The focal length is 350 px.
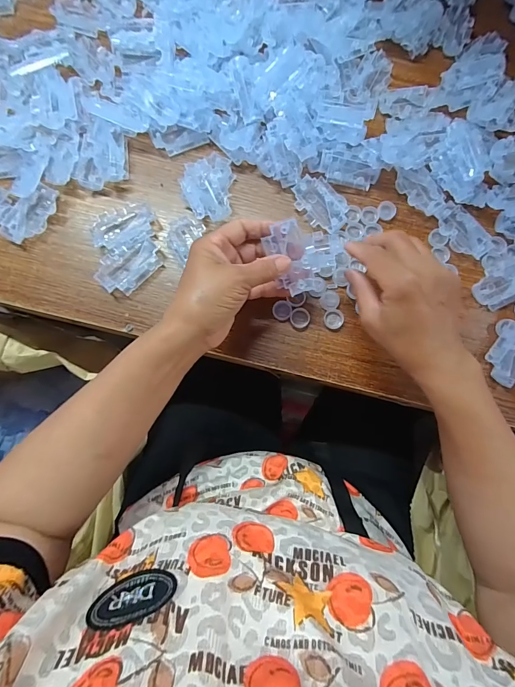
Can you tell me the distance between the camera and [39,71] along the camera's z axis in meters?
0.392

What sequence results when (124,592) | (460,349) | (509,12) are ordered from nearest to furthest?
(124,592), (460,349), (509,12)

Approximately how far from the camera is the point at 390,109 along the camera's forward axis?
0.393 m

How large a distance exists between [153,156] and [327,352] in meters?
0.306

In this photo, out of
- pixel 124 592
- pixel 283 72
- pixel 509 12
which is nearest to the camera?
pixel 124 592

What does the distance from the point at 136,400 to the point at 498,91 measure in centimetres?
52.6

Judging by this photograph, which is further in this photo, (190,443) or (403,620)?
(190,443)

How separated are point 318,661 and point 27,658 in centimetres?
14.1

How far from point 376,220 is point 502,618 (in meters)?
0.372

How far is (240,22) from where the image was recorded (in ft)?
1.257

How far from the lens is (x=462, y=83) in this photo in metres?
0.383

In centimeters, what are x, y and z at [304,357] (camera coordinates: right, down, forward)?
(5.0, 1.2, 36.0)

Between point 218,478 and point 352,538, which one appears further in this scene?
point 218,478

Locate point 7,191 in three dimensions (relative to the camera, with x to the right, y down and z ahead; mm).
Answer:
(-267, -166, 382)

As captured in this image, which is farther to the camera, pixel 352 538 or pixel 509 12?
pixel 509 12

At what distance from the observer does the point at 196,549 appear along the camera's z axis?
0.815 ft

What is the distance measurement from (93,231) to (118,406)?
20.1 cm

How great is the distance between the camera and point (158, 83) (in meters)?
0.369

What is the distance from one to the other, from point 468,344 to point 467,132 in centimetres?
23.5

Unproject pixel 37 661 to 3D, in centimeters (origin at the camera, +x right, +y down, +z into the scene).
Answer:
(-10.4, 15.0, 19.1)

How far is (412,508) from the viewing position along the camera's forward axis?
47.1cm

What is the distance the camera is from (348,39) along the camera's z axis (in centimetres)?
38.4

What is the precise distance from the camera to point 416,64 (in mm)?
410
